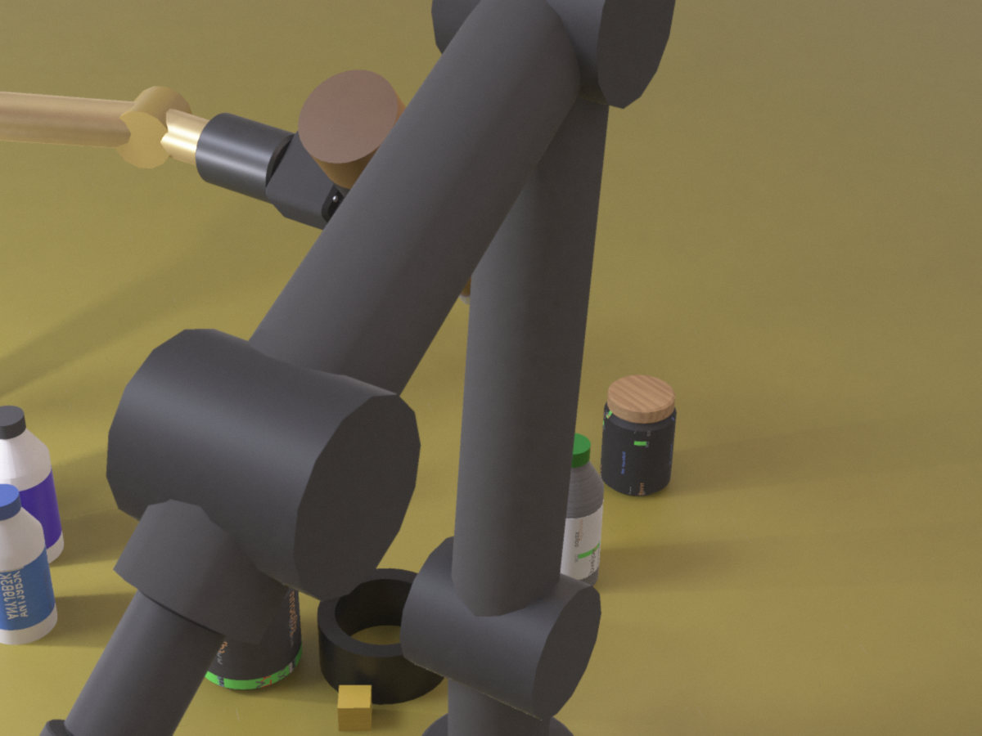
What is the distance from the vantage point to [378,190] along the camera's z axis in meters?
0.731

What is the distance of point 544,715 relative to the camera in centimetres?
101.5

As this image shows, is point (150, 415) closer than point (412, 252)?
Yes

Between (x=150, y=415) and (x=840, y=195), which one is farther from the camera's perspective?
(x=840, y=195)

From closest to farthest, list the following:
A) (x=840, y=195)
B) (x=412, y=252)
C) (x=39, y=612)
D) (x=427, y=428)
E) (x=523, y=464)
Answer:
(x=412, y=252), (x=523, y=464), (x=39, y=612), (x=427, y=428), (x=840, y=195)

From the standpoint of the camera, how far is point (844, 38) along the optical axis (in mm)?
2408

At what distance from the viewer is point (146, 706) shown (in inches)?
25.78

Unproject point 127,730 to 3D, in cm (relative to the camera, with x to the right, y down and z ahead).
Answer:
(-15.0, 14.9, 65.3)

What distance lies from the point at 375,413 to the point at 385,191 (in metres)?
0.125

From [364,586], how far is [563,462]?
1.114ft

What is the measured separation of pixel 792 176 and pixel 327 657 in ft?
3.426

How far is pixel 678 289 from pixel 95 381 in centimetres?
63.0

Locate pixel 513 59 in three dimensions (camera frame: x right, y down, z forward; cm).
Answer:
(1.1, -15.2, 78.1)

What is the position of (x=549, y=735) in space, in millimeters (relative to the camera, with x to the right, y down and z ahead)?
(41, 260, 1124)

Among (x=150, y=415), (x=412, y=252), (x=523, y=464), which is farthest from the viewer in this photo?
(x=523, y=464)

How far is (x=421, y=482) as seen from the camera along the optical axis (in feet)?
4.706

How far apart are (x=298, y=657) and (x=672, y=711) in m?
0.288

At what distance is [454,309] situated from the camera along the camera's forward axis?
169.9cm

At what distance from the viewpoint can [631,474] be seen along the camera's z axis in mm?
1403

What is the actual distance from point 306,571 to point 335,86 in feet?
1.887

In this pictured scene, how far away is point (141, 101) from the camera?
135.5 cm

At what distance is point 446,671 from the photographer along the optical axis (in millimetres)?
1024

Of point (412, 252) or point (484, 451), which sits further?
point (484, 451)
